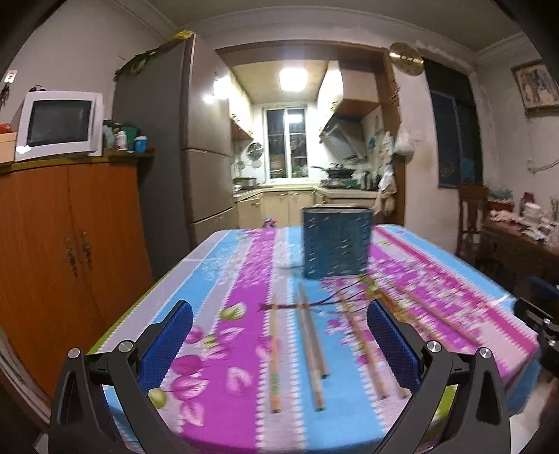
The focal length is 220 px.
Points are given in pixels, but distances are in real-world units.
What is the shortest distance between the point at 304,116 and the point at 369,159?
75.86 inches

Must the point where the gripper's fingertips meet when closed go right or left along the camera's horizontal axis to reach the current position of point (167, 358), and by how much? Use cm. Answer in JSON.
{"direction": "left", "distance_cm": 5.0}

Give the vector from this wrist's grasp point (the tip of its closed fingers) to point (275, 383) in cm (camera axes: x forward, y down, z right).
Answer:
(6.7, 12.5, -0.3)

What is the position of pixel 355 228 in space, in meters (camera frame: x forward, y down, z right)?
(0.398, -0.018, 0.149)

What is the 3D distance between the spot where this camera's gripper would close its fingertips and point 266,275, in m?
0.34

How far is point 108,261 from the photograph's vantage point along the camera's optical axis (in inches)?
25.67

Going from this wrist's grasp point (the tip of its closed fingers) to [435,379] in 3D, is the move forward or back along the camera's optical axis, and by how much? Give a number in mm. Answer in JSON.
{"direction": "back", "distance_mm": 86}

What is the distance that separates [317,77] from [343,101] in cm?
109.1

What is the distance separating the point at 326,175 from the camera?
309.1cm

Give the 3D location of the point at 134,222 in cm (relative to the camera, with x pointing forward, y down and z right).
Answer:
(82.6, -6.9, -65.8)

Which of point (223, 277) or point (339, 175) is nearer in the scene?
point (223, 277)

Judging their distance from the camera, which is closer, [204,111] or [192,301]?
[192,301]

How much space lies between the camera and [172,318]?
0.09m

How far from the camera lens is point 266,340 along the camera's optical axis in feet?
0.88

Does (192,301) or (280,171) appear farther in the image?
(280,171)

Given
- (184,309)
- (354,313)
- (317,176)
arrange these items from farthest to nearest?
1. (317,176)
2. (354,313)
3. (184,309)

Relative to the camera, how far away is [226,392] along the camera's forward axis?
184 millimetres

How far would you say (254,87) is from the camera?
255.5 centimetres

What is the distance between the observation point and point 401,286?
371 millimetres

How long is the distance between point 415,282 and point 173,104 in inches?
46.10

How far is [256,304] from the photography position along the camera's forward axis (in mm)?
358

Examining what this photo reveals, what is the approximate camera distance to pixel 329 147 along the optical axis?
329.6 cm

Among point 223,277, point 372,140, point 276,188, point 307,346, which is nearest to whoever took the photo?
point 307,346

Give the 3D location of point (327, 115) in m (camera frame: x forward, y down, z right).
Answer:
(2.251, -1.485, 0.596)

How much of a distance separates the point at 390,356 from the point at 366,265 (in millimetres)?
376

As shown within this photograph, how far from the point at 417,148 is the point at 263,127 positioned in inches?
109.65

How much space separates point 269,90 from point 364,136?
1.67 meters
